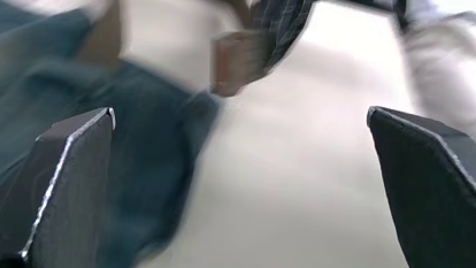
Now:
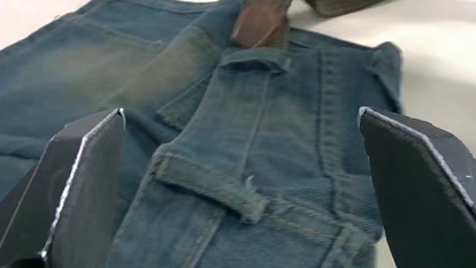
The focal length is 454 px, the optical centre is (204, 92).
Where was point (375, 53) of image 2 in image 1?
[189, 99]
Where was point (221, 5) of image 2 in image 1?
[55, 19]
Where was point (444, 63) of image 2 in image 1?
[258, 122]
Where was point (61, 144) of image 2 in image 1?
on the gripper
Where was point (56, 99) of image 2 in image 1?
out of view
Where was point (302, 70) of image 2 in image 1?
[110, 100]
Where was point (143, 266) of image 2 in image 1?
out of view
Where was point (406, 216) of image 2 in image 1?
on the gripper
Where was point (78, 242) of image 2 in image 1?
on the gripper
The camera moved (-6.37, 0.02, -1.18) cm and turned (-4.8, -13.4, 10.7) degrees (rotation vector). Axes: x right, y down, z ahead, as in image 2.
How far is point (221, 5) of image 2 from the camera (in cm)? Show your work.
In image 1: (55, 19)
Lens distortion: small
Without the rotation = (55, 19) rotated by (4.8, 13.4, -10.7) degrees = (150, 3)
Parallax in x = 150 − 221 = -71 px
Pixels from centre = 150 − 204 = -54 px
Depth = (focal length × move right − pixels from centre × move ahead) / parallax = (454 × (-6.37) − (-54) × (-1.18)) / (-71) = (-2891.98 − 63.72) / (-71) = -2955.7 / (-71) = 41.6 cm
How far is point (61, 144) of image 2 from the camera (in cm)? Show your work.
In image 1: it moves with the camera, so can't triangulate
Depth by eye ≈ 7.5 cm
